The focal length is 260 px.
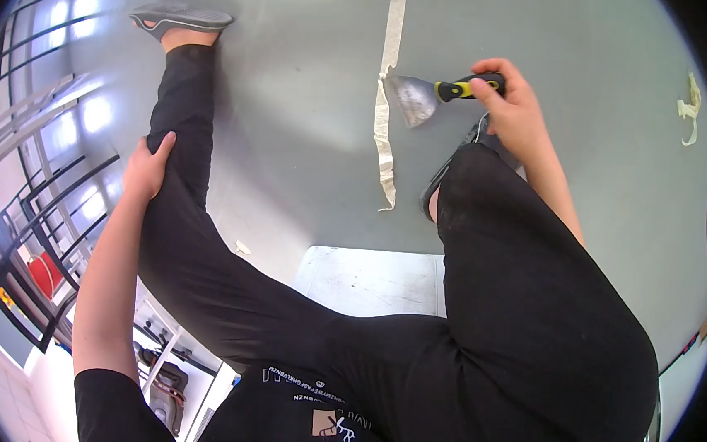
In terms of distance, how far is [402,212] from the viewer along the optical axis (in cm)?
53.5

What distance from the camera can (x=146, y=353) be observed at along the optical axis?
1.379 metres

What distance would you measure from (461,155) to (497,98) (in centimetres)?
9.5

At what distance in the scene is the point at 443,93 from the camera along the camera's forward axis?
12.21 inches

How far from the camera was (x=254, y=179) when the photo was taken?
0.571 metres

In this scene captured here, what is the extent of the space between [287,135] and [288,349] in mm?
400

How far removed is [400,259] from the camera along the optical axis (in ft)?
1.906

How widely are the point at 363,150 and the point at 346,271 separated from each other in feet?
0.871

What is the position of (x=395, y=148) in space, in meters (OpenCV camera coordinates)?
(0.079, -0.135, 0.463)

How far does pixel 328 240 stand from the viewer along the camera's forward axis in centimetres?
63.5

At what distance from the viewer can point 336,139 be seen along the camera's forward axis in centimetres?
47.6

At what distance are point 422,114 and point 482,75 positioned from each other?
0.137 metres

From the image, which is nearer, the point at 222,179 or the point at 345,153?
the point at 345,153

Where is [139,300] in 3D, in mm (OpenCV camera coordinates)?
(-1250, 468, 1040)

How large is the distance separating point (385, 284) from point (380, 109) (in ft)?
1.144

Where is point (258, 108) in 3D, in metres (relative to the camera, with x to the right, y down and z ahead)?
(-0.192, -0.230, 0.458)

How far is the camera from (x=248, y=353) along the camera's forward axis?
13.64 inches

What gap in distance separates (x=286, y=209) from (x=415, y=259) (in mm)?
328

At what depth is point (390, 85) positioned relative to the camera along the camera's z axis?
0.388m
